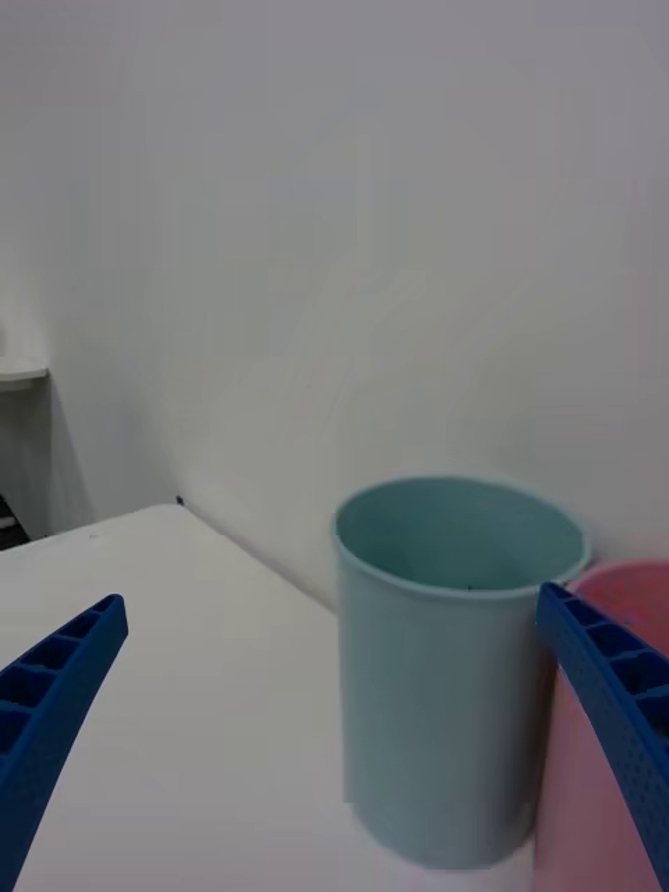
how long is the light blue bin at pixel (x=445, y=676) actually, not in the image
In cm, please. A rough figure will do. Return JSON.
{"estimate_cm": 27}

